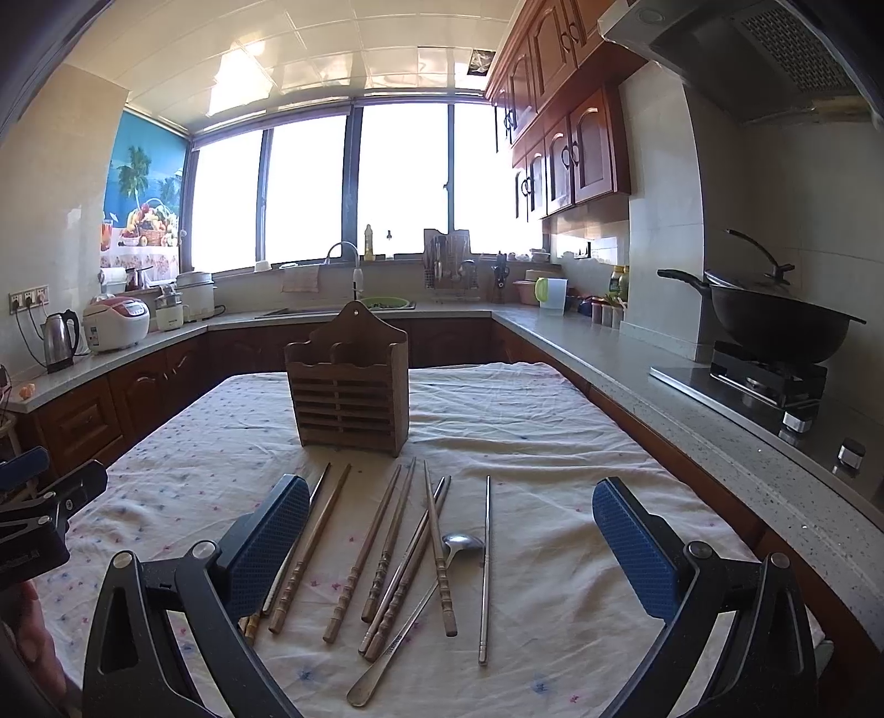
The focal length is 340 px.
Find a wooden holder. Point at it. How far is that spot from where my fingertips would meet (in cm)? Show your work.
Where the fingertips would meet: pixel (451, 473), depth ~ 12.9 cm
Wooden holder: pixel (348, 377), depth ~ 38.9 cm
Forward = object depth - fingertip depth = 38.9 - 12.9 = 26.0 cm
Right of the fingertips ~ -12.0 cm
Down from the fingertips ~ -3.9 cm
Total distance = sqrt(forward**2 + right**2 + down**2) = sqrt(26.0**2 + (-12.0)**2 + (-3.9)**2) = 28.9 cm
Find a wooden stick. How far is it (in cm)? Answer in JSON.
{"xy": [348, 589], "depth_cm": 20.9}
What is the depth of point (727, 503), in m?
0.253
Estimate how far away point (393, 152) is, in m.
1.890
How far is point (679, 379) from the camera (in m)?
0.485
